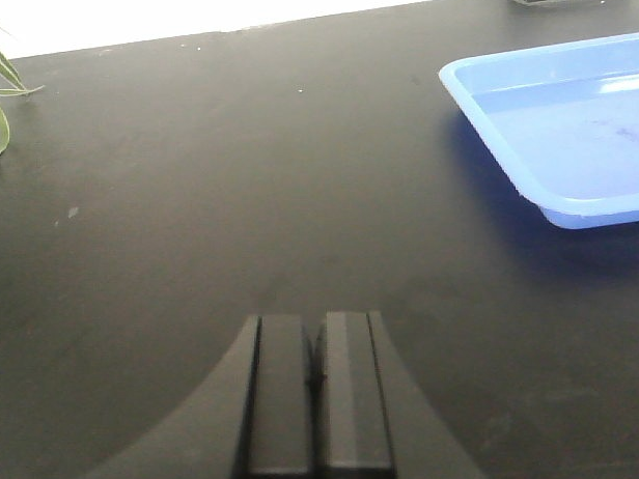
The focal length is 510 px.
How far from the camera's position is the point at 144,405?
10.31 inches

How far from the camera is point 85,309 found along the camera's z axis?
32.3 cm

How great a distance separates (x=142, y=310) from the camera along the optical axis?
31.6 centimetres

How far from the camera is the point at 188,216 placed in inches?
15.43

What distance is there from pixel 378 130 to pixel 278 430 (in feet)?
1.331

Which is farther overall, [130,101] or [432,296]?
[130,101]

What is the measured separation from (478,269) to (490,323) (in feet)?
0.139

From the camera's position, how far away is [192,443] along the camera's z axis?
0.072 meters

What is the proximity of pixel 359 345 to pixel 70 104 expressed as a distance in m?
0.632

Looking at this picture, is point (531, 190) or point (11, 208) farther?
point (11, 208)

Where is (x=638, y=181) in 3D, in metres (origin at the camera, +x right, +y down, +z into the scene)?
(0.216, -0.039, 0.350)

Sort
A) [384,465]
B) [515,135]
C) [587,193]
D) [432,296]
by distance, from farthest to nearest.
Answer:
[515,135], [587,193], [432,296], [384,465]

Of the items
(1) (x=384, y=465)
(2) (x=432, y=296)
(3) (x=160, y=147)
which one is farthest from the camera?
(3) (x=160, y=147)

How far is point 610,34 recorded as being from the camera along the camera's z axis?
567 millimetres

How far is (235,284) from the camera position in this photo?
324 millimetres

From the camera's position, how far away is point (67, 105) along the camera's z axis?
0.613 meters

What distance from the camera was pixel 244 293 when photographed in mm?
316

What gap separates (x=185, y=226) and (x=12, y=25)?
2.051 feet

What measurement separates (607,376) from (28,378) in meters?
0.296

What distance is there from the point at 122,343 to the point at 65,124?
0.371 meters

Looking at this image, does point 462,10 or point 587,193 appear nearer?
point 587,193

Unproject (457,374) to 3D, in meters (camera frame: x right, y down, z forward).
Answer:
(0.067, 0.065, 0.252)

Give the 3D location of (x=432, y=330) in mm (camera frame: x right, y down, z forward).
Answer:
(60, 48, 275)
